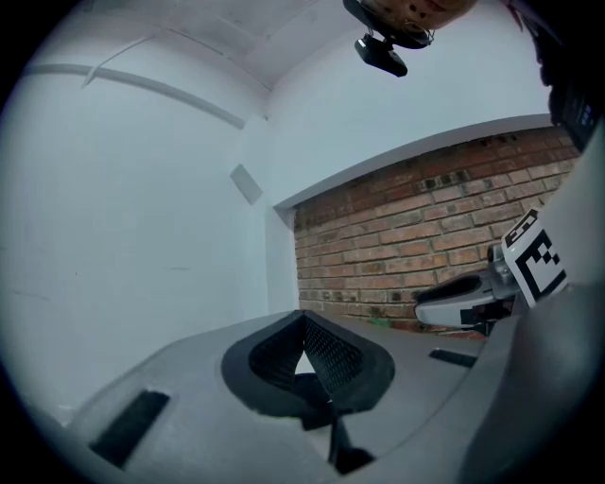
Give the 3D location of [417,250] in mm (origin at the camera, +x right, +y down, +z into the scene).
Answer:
(429, 34, 449)

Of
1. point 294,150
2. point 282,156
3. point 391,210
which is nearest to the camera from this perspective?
point 391,210

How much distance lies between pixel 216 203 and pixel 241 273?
41.0cm

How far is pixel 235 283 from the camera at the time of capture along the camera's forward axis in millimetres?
700

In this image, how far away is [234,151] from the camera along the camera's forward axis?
831mm

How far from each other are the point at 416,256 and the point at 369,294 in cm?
24.2

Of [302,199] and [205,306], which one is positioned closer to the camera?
[205,306]

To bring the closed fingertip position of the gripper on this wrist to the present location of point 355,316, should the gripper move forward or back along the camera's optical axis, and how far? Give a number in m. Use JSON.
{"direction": "forward", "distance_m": 0.457}

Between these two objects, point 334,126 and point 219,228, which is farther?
point 219,228

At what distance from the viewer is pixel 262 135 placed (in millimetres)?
862

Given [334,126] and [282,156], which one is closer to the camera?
[334,126]

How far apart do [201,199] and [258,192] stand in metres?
0.32

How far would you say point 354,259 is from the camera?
611mm

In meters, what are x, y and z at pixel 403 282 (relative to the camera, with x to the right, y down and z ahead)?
(0.383, 0.157, 0.468)

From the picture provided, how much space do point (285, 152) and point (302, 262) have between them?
2.231 ft

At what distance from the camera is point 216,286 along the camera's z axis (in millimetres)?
617

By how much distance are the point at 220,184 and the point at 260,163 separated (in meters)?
0.28

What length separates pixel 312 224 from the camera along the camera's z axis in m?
0.79

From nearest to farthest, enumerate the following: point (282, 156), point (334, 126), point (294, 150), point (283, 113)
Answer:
1. point (334, 126)
2. point (294, 150)
3. point (282, 156)
4. point (283, 113)

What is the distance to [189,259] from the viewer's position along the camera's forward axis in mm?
550

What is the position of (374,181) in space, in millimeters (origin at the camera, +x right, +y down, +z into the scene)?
(329, -271, 584)

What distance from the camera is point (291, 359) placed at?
0.273 feet

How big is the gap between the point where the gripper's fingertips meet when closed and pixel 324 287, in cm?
61.9

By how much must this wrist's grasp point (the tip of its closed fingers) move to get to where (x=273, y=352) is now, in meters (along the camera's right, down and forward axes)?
(-0.025, 0.012, -0.040)

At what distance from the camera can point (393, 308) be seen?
1.549 feet

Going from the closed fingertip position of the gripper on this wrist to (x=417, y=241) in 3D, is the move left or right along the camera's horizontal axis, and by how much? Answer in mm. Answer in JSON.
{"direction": "right", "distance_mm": 424}

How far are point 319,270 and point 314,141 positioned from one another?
0.68m
